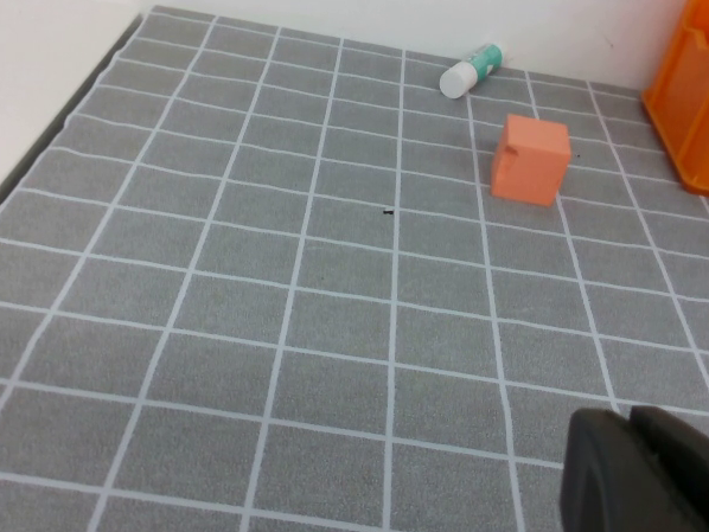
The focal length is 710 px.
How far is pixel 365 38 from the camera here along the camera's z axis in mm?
550

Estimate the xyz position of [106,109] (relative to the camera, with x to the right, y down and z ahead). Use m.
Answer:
(-0.149, -0.094, 0.433)

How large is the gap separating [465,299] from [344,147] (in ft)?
0.46

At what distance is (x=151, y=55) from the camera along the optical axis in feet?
1.62

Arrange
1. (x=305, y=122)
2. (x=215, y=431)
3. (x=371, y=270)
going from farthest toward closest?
1. (x=305, y=122)
2. (x=371, y=270)
3. (x=215, y=431)

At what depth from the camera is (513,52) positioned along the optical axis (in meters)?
0.54

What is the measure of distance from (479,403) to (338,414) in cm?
6.1

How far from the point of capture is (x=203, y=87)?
0.47m

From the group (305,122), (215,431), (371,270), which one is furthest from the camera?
(305,122)

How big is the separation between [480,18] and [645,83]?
13.4cm

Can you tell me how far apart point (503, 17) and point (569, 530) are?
0.48 metres

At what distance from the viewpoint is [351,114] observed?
470 millimetres

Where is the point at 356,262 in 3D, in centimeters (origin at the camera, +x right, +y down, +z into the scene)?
(0.1, -0.2, 35.9)

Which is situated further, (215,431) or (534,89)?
(534,89)

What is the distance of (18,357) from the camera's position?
283 mm

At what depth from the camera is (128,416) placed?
270mm

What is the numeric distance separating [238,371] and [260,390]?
1.3 centimetres

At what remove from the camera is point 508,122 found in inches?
16.46

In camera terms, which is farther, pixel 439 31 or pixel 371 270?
pixel 439 31

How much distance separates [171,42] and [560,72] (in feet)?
0.94

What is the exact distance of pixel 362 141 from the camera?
0.45 meters

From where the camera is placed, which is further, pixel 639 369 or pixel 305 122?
pixel 305 122

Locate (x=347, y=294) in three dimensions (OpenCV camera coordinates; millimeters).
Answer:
(-3, 14, 340)
